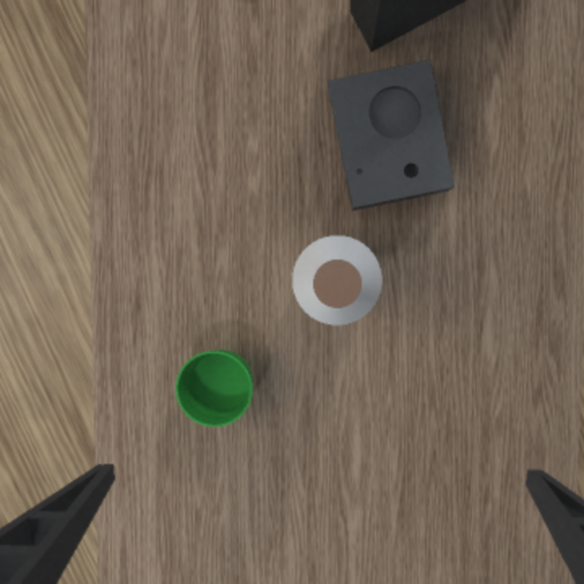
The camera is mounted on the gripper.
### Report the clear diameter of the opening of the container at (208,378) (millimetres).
61 mm.

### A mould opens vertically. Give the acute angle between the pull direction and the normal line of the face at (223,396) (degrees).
0°.

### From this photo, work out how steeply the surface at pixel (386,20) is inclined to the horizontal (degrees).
90°.

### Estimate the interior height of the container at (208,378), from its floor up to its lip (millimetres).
32 mm.

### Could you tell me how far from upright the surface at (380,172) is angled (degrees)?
90°.

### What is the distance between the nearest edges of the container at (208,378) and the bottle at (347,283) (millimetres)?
76 mm.

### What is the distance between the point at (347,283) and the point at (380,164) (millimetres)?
160 mm.

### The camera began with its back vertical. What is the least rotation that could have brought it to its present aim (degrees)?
84°.

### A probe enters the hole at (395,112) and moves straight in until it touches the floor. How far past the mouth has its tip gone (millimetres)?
8 mm.

